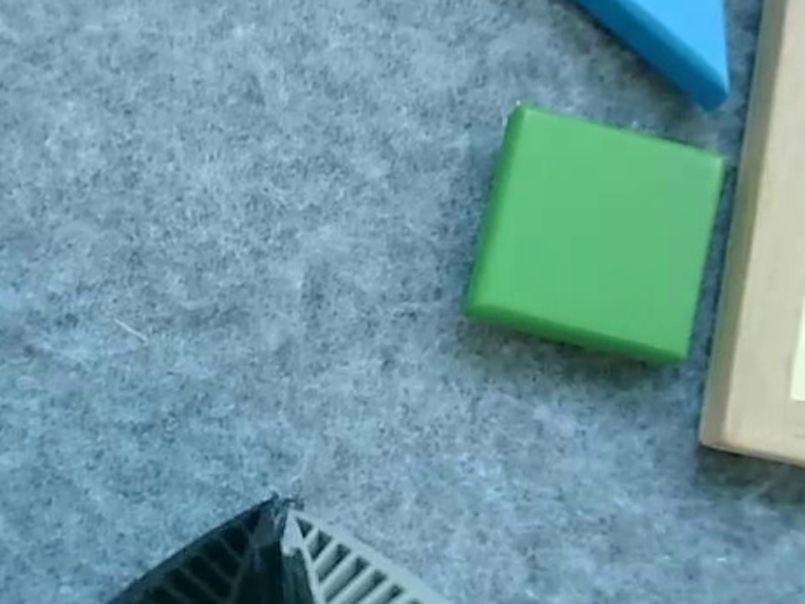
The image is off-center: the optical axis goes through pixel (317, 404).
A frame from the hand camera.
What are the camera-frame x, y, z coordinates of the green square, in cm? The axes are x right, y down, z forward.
4.4, -2.8, 12.6

